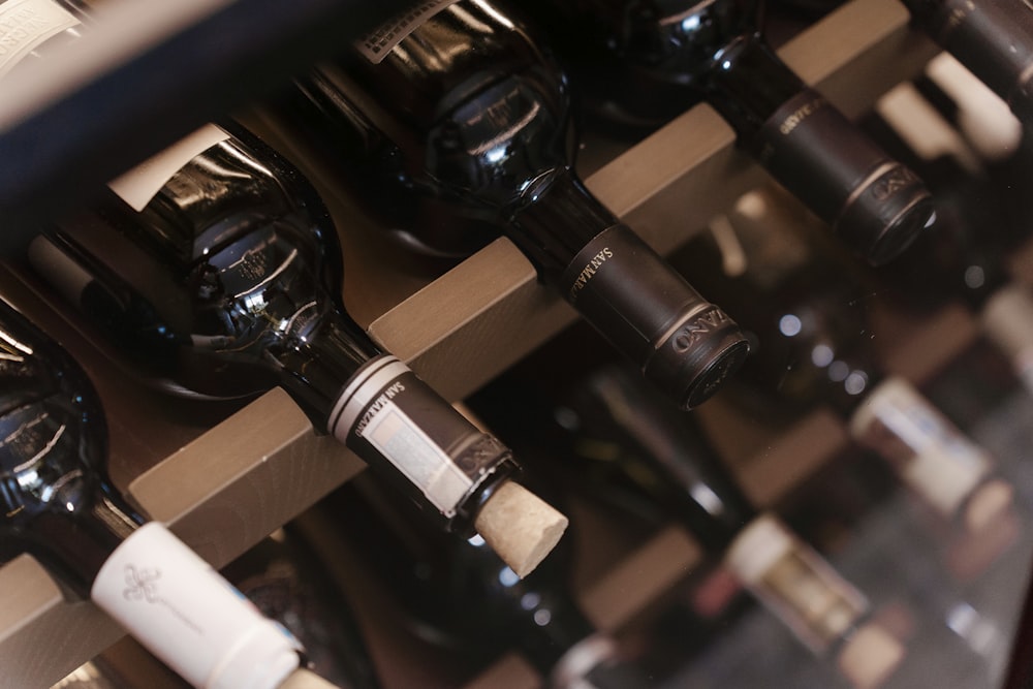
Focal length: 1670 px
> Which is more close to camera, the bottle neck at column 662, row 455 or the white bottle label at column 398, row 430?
The white bottle label.
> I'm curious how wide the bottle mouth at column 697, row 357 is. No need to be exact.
Around 0.03 meters.
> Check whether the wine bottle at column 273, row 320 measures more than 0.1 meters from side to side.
No.
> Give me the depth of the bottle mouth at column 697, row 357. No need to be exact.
Around 0.52 meters.
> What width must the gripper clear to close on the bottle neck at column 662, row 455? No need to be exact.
Around 0.03 meters.
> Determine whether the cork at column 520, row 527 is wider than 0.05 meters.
No.
